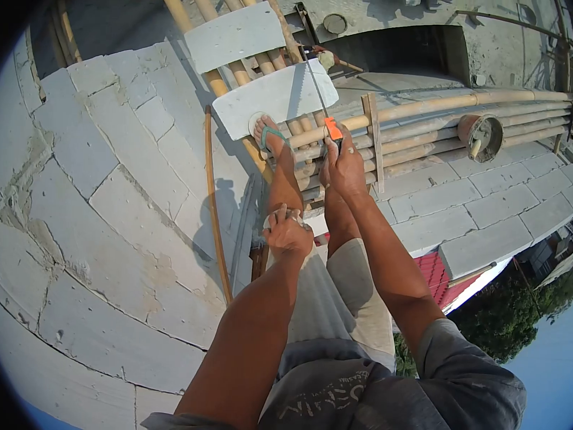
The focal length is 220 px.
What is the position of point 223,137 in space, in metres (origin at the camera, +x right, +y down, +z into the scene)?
(-0.411, -0.494, 1.311)

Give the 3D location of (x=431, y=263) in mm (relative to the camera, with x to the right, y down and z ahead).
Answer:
(1898, 639, 2404)

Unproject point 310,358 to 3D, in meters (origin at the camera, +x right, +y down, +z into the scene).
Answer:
(0.048, 0.328, 0.427)

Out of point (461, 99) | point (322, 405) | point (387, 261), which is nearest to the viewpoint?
point (322, 405)

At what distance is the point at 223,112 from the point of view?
2.536 feet

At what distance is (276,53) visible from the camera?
2.215ft

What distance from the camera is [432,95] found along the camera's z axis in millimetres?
1782

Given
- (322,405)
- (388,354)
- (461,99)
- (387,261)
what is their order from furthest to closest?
(461,99) → (388,354) → (387,261) → (322,405)

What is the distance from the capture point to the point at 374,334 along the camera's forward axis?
0.44 m

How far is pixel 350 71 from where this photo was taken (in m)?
2.77

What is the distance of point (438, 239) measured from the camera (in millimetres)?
899

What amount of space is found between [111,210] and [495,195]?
176.6 cm

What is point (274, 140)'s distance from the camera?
81.8cm

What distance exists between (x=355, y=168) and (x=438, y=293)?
361.6 centimetres

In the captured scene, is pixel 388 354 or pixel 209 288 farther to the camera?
pixel 209 288

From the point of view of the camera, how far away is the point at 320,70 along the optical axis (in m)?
0.69

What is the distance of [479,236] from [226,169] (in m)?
1.46

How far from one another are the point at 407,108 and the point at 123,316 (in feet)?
4.00

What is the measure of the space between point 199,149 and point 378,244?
98.9 centimetres

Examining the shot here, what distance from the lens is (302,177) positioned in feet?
3.34

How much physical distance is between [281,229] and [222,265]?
0.45m

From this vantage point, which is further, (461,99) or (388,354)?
(461,99)
